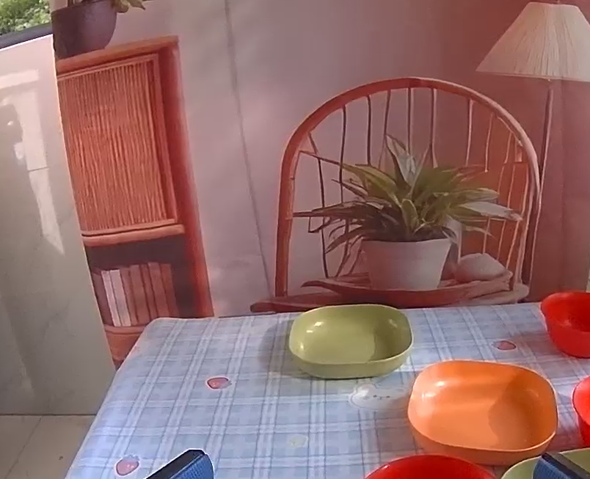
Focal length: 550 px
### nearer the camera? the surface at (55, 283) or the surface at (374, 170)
surface at (374, 170)

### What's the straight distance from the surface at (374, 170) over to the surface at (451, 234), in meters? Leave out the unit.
0.163

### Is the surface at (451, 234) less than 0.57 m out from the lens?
no

